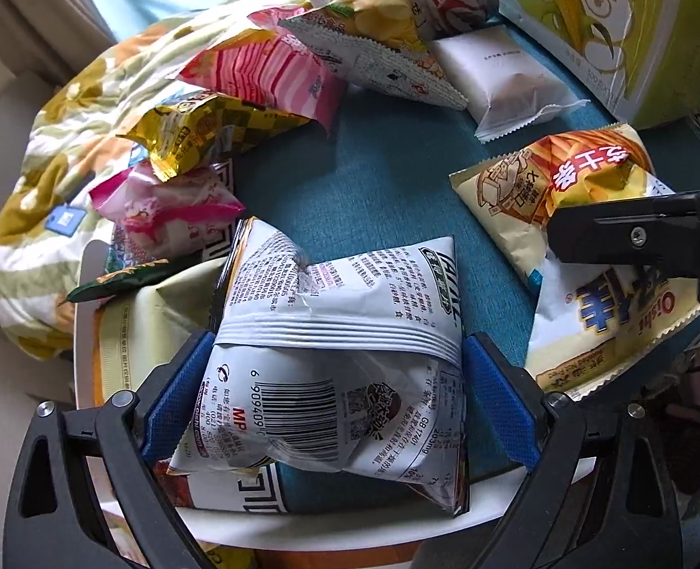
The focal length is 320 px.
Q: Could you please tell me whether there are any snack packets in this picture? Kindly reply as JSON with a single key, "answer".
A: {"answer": "yes"}
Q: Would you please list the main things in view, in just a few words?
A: Snack packets, gripper jaws, teal surface, patterned fabric
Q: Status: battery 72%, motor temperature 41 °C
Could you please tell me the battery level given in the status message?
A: 72%
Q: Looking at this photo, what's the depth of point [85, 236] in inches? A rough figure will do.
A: Approximately 20 inches
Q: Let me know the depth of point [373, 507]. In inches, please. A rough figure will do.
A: Approximately 5 inches
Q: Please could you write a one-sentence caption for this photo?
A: A black gripper with blue pads reaches around a shiny packet amid other colourful packages.
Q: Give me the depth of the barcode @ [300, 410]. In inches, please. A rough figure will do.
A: Approximately 3 inches
